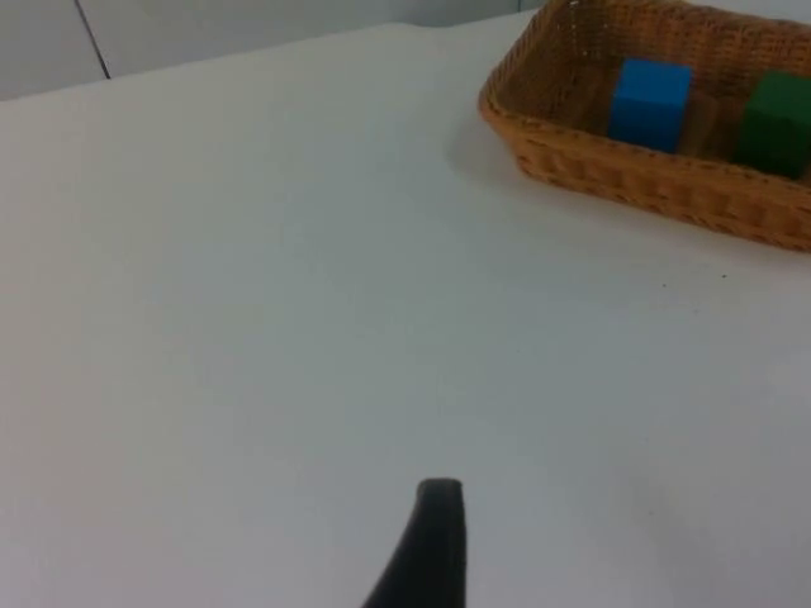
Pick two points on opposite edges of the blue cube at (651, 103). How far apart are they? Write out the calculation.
Physical span ≈ 4.9 cm
Opposite edges: (614, 95), (684, 111)
Span in the image = √((684 - 614)² + (111 - 95)²) = 72 px
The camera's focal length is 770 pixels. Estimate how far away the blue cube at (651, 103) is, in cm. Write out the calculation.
Depth = focal length × physical span / span in the image = 770 × 4.9 / 72 = 52.4 cm
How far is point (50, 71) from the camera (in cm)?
68.4
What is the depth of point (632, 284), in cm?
51.7
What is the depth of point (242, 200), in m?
0.592
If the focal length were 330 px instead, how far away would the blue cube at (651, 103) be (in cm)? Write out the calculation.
Depth = focal length × physical span / span in the image = 330 × 4.9 / 72 = 22.5 cm
